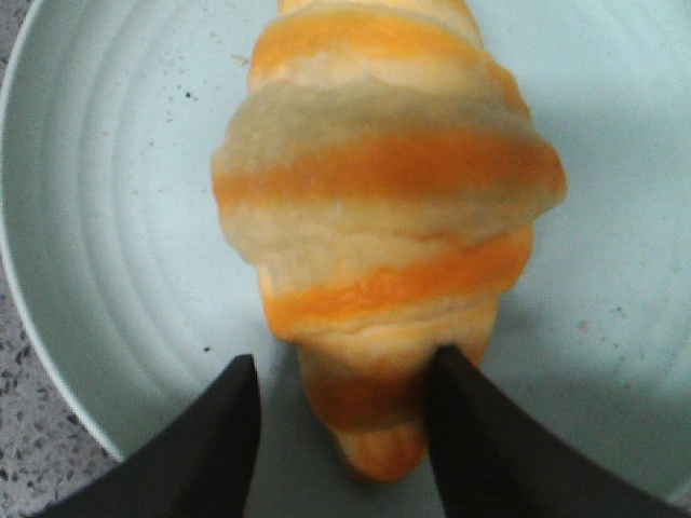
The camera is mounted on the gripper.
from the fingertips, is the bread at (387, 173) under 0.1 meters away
yes
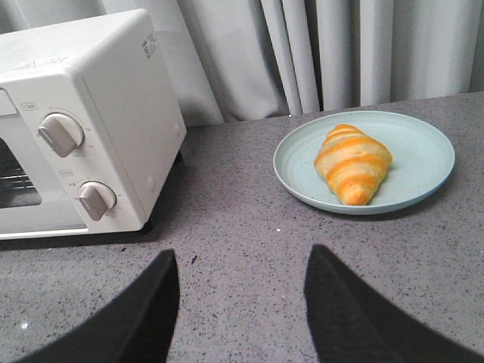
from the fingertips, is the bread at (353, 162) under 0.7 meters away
yes
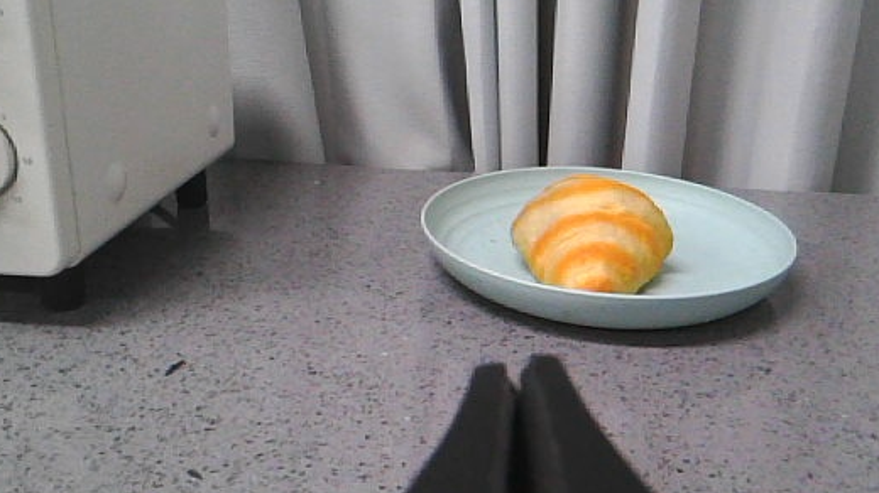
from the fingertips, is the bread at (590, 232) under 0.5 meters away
yes
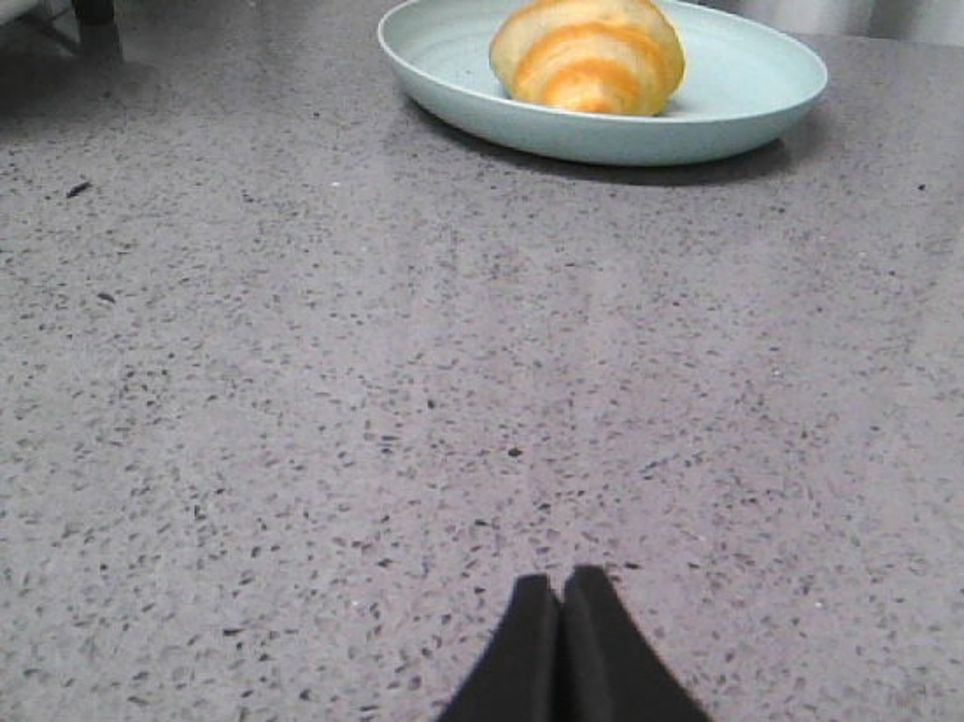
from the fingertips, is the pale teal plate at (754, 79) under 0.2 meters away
no
